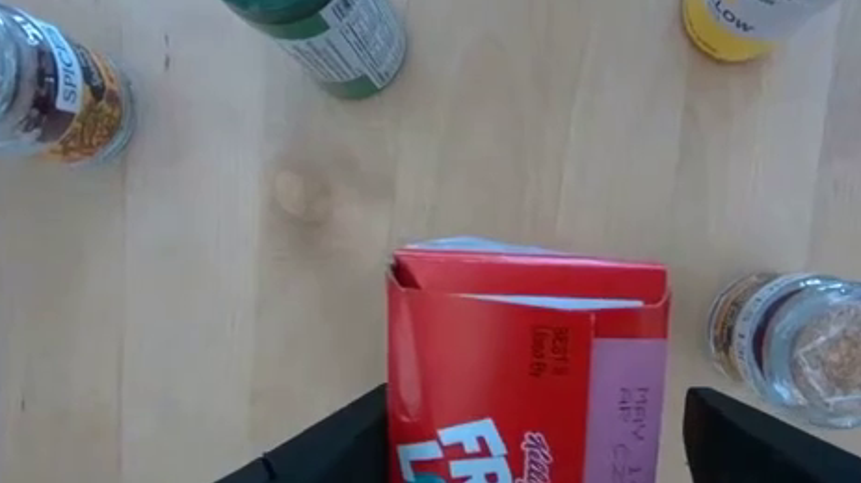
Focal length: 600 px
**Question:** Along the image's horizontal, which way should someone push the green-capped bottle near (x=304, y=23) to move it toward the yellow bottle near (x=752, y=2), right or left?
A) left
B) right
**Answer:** B

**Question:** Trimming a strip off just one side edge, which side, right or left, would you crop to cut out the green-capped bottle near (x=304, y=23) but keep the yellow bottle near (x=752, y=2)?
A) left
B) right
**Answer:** A

